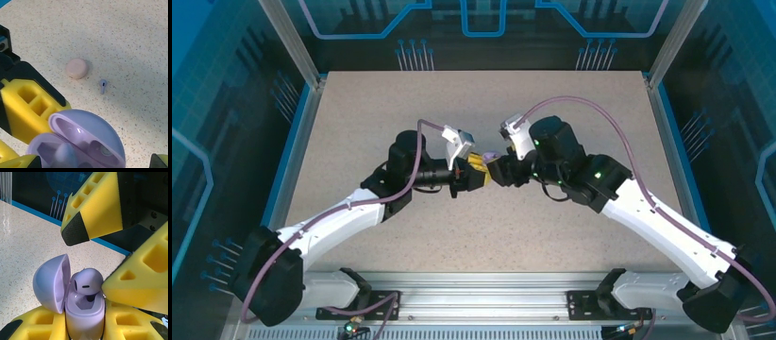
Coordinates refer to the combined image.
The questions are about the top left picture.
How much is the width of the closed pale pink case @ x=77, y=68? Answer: 0.051 m.
